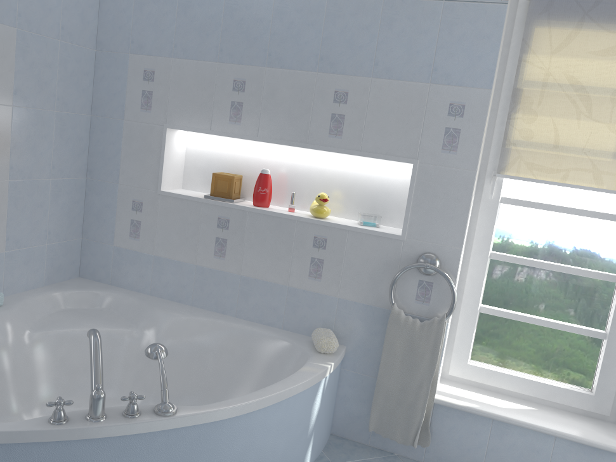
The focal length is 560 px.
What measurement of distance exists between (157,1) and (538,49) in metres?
1.79

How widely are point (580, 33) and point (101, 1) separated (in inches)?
89.3

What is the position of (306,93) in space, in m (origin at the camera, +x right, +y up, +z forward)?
(-0.01, 0.62, 2.56)

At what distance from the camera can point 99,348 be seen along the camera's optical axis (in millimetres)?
1810

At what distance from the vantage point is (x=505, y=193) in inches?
98.9

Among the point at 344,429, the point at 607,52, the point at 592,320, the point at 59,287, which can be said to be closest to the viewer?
the point at 607,52

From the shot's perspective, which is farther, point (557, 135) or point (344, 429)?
point (344, 429)

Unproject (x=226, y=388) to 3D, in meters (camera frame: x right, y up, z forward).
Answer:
(-0.39, -0.74, 2.65)

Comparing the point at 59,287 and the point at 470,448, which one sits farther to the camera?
the point at 59,287

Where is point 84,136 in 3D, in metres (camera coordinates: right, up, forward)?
(-1.17, 0.50, 2.94)

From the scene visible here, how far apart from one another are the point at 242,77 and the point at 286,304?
43.4 inches

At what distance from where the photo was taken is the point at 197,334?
106 inches

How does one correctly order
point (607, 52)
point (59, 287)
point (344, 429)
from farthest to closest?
1. point (59, 287)
2. point (344, 429)
3. point (607, 52)

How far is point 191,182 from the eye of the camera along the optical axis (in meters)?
3.02

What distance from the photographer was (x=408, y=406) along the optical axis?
248 cm

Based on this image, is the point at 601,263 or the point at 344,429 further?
the point at 344,429

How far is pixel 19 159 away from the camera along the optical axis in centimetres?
258

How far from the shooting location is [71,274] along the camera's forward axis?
3039mm

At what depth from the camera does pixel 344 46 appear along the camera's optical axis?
247 cm

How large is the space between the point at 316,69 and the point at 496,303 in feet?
4.39

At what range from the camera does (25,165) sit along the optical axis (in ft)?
8.57

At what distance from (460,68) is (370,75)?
0.38m

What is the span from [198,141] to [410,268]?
4.34 feet
